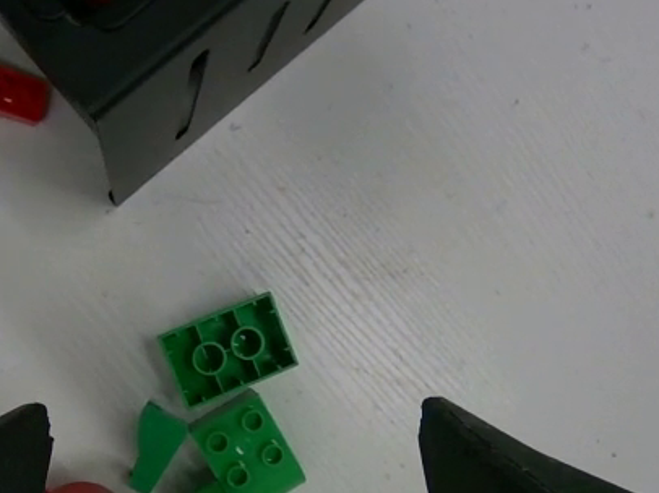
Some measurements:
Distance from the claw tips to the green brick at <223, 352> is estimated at 4.0 inches.
